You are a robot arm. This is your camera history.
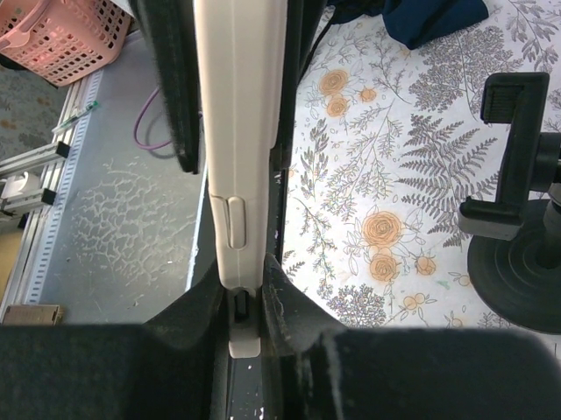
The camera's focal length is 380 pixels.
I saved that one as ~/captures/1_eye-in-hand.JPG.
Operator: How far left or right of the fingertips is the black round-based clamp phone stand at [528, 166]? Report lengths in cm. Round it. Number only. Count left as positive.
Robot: -12
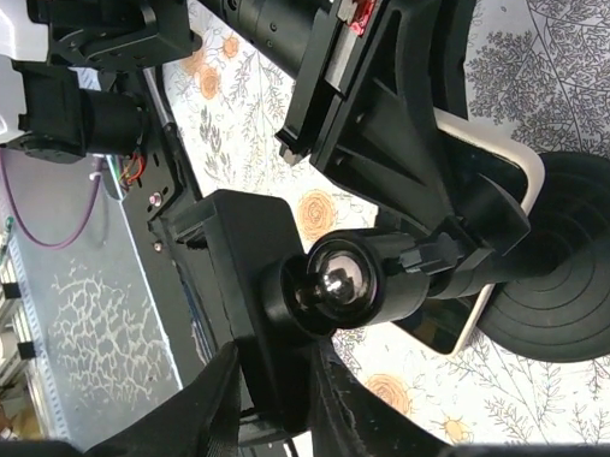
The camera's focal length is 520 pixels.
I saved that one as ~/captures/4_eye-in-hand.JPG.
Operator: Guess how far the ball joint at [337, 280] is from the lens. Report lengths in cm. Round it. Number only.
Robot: 13
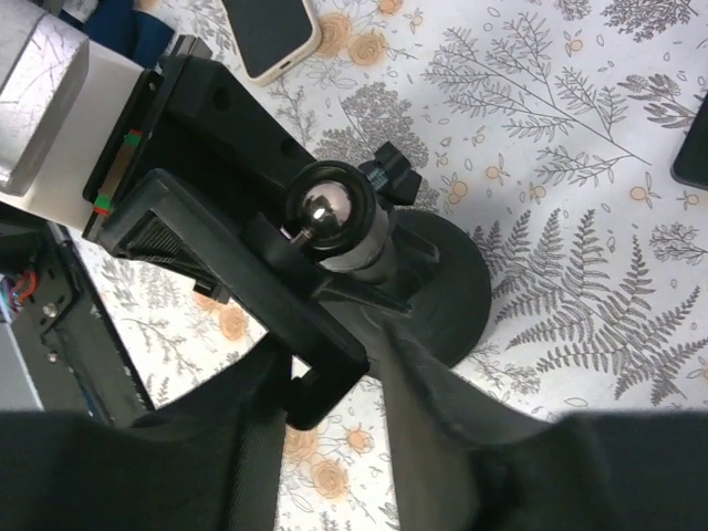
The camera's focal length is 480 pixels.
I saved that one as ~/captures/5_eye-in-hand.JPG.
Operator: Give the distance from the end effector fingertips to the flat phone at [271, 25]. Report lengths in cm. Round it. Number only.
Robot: 36
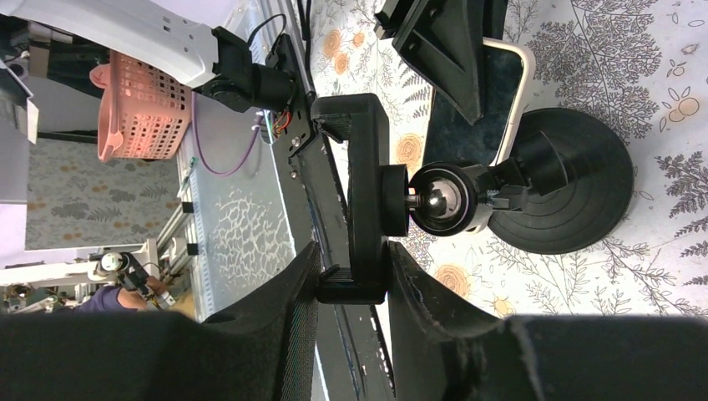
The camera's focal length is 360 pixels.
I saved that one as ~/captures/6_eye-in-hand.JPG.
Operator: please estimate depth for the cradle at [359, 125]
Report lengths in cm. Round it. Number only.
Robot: 13
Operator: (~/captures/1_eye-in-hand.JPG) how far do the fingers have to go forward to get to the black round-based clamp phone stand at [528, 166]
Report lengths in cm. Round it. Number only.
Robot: 4
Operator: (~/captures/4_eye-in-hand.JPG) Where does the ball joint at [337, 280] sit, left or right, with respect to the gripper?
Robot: right
